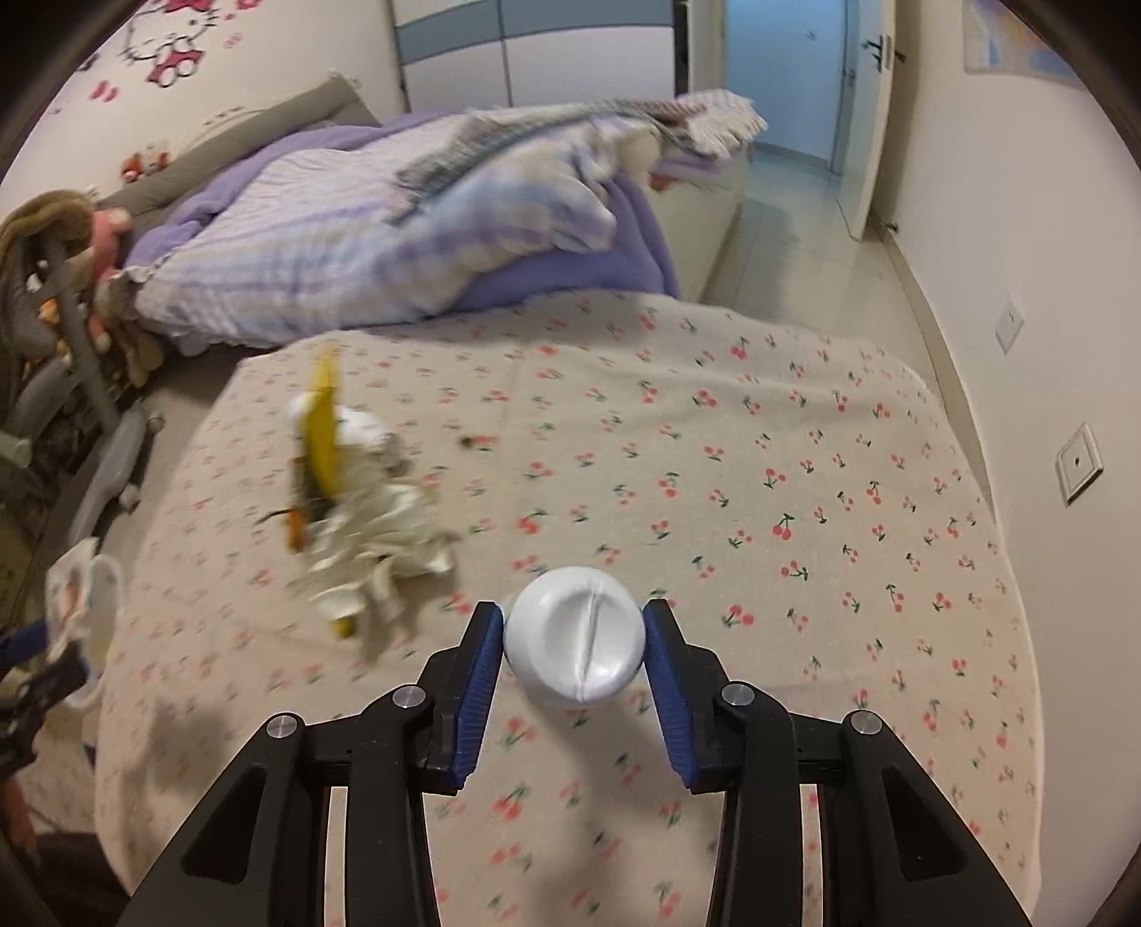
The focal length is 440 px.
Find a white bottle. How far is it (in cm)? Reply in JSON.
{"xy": [572, 632], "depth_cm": 10.7}
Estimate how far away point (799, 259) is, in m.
1.17
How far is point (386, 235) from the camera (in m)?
0.33
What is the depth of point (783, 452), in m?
0.28
